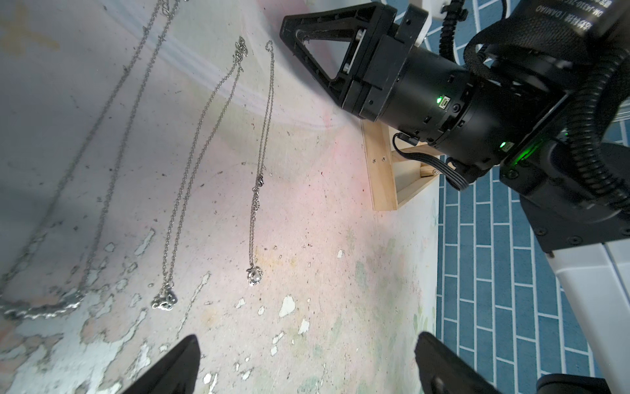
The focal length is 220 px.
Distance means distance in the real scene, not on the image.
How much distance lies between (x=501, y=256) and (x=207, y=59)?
0.792 m

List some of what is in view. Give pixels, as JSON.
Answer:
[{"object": "necklace", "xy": [264, 136]}]

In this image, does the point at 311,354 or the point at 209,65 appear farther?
the point at 311,354

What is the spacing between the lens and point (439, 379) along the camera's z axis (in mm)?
76

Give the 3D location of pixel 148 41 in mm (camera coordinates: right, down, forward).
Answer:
(-99, -99, 138)

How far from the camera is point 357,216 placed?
322 millimetres

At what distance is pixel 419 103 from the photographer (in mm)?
167

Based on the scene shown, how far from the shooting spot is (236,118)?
0.594 feet

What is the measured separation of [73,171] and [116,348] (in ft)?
0.304

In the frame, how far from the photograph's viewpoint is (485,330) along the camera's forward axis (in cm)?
60.7

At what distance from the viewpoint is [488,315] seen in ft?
2.000

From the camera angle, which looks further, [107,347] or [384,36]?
[384,36]

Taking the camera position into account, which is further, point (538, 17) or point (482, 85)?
point (482, 85)

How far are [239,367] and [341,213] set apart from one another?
18.9 cm

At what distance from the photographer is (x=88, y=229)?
116 millimetres

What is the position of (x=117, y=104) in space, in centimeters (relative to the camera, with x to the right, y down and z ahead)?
(-10.9, -5.7, 12.6)

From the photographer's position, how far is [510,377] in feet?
1.834

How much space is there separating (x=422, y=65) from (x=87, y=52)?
0.207 m
